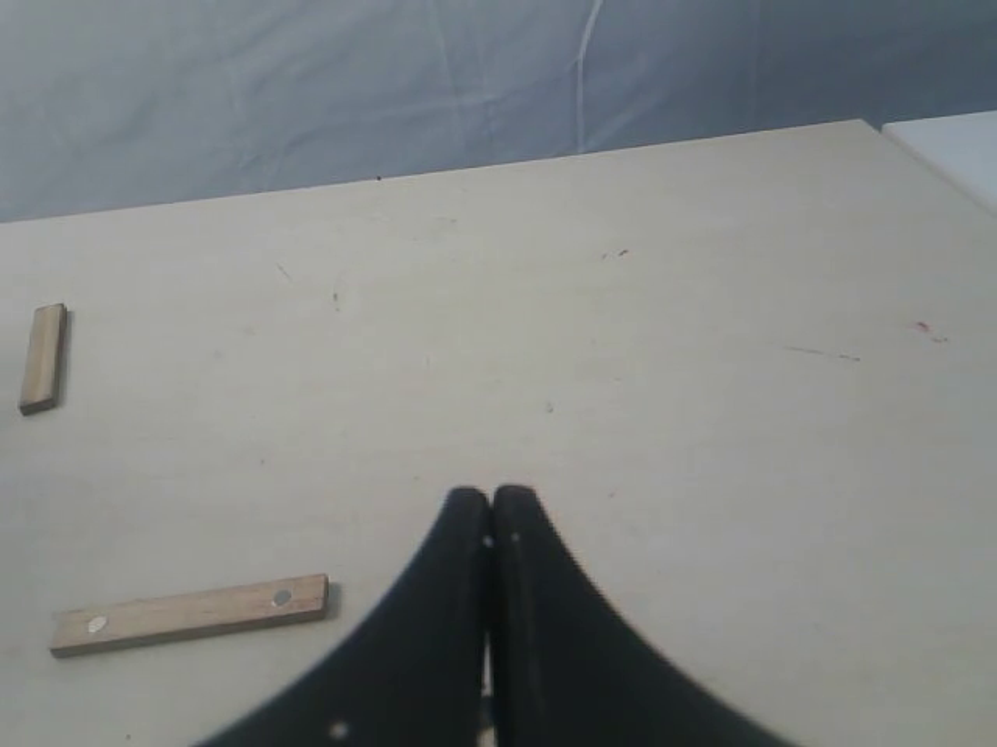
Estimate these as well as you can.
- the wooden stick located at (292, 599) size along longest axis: 11 centimetres.
